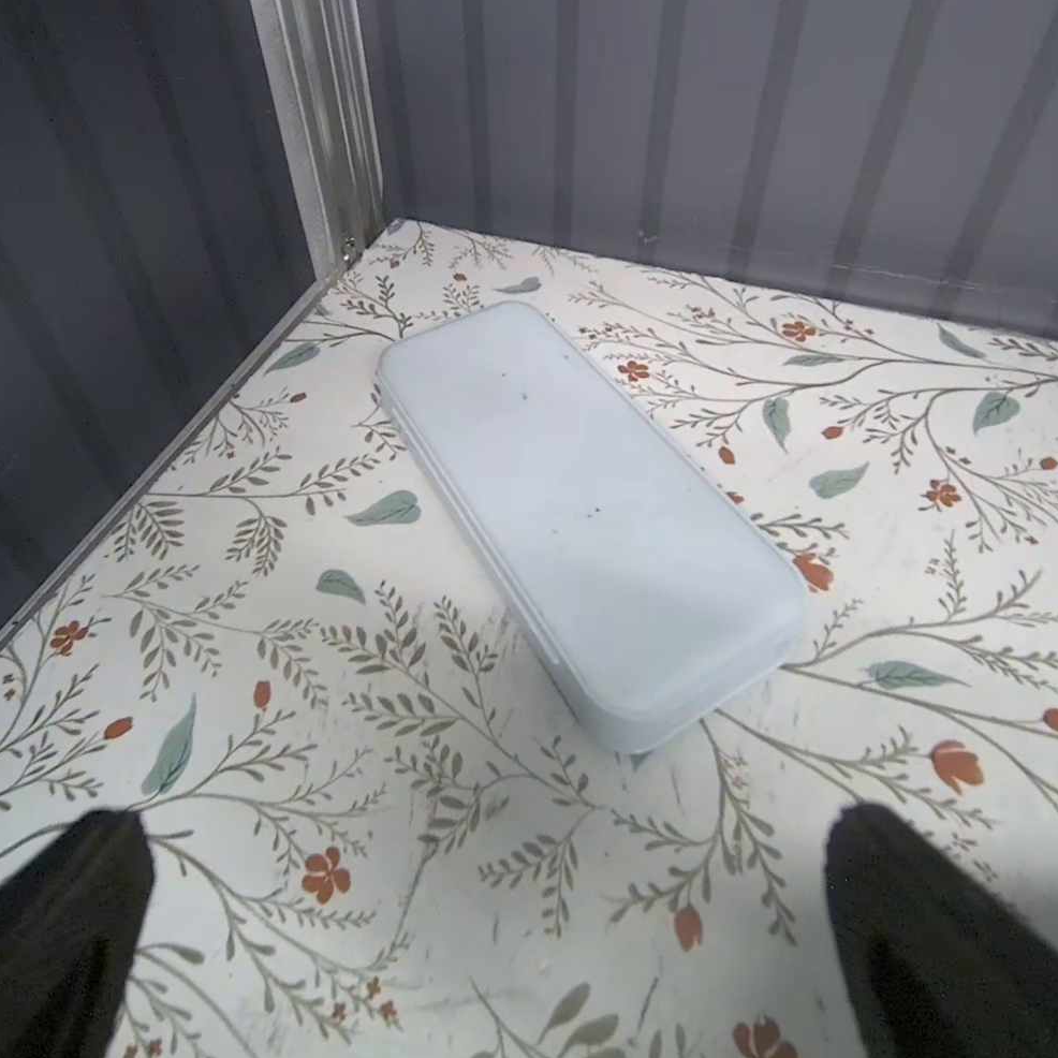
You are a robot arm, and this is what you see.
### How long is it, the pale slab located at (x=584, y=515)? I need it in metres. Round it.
Approximately 0.20 meters.

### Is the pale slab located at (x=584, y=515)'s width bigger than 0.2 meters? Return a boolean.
False

